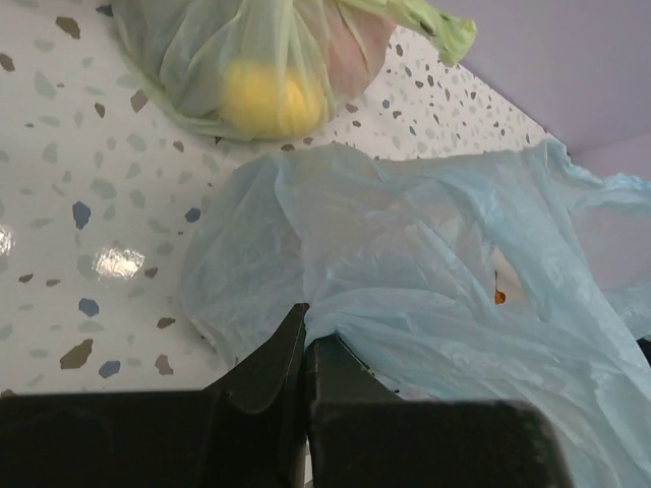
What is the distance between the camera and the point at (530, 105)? 75.3 cm
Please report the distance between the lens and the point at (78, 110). 32.0 cm
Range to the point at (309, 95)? 35.9 cm
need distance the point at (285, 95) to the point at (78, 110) 16.8 cm
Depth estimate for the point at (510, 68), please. 66.8 cm
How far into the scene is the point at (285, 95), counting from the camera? 33.1 cm
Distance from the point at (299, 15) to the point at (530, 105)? 58.8 cm
